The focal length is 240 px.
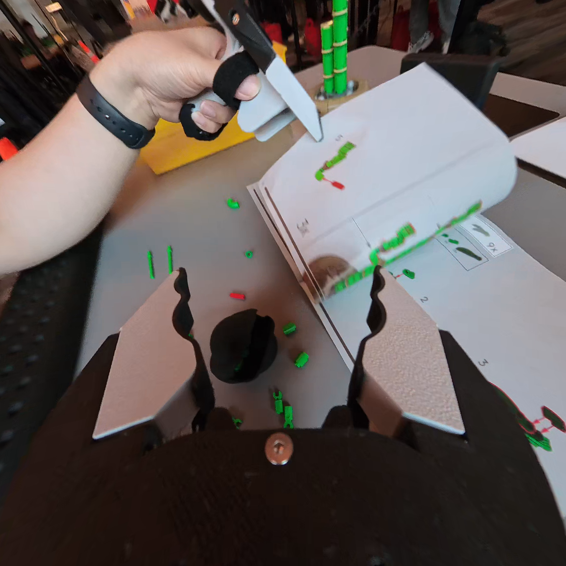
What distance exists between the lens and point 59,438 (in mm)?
56

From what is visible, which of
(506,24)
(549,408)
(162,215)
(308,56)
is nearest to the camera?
(549,408)

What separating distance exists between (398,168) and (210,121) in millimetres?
189

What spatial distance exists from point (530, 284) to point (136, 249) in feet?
1.354

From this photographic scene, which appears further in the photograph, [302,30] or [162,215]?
[302,30]

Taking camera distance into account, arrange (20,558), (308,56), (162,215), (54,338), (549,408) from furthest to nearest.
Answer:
1. (308,56)
2. (162,215)
3. (54,338)
4. (549,408)
5. (20,558)

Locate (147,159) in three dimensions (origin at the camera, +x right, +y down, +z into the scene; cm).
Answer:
(-23.1, -21.0, 40.6)

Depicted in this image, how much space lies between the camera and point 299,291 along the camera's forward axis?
0.739 ft

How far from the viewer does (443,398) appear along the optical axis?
0.208ft

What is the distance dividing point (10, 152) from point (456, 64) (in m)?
1.330

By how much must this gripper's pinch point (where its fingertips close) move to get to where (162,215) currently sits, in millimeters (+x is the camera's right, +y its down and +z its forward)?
(-178, -87, 200)

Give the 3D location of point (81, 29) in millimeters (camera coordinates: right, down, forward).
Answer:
(-3954, -4978, 4660)

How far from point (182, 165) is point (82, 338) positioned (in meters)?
0.331

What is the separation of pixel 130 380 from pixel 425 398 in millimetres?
82

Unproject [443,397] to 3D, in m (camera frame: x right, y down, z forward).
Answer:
(0.043, 0.031, 0.064)

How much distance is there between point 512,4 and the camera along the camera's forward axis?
2605 mm

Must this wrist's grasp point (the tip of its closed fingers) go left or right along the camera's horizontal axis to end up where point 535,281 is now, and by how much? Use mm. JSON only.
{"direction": "right", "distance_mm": 196}

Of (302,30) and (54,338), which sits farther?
(302,30)

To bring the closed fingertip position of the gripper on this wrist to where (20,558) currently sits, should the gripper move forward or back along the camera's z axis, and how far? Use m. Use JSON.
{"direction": "back", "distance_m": 0.113}

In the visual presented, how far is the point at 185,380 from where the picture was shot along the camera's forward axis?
68mm

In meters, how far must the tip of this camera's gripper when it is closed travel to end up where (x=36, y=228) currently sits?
0.296

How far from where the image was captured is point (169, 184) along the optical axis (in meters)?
0.405

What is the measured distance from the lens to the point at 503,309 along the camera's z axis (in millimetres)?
176

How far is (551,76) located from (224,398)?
2.872m

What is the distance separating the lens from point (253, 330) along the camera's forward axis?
0.176 metres

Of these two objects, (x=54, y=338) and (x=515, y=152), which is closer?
(x=54, y=338)

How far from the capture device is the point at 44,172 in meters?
0.244
